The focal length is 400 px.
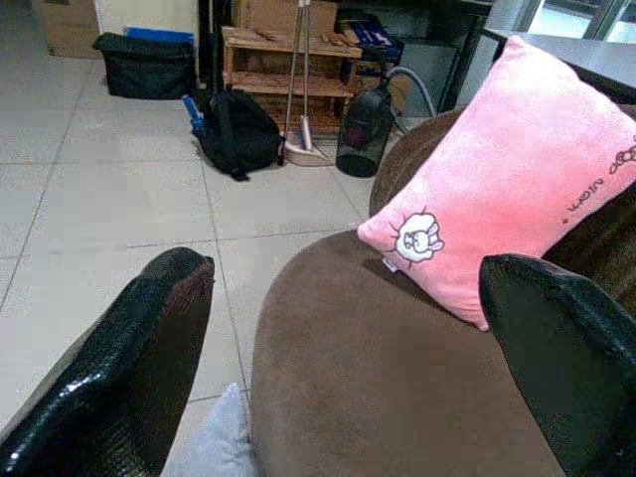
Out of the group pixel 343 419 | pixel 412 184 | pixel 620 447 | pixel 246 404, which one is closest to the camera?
pixel 620 447

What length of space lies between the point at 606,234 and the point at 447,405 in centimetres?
34.8

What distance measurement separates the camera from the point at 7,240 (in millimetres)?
1127

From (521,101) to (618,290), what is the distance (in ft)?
0.977

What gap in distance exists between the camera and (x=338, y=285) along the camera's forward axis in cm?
63.8

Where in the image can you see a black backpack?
[238, 134]

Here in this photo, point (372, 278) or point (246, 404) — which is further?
point (246, 404)

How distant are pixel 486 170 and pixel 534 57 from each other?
170 millimetres

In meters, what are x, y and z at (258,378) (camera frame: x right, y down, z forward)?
(-0.077, 0.183, 0.516)

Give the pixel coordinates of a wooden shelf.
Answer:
[283,61]

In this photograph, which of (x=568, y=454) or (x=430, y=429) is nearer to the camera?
(x=568, y=454)

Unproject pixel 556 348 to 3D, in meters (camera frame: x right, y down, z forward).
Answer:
(0.044, 0.021, 0.075)

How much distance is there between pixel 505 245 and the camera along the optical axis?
55.3 centimetres

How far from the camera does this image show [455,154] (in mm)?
576

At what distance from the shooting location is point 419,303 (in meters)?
0.624

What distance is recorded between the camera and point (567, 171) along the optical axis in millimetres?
516

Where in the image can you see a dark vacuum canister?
(364, 134)

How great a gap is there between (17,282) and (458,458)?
42.94 inches

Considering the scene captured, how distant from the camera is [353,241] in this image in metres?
0.757

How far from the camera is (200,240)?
124.4 centimetres
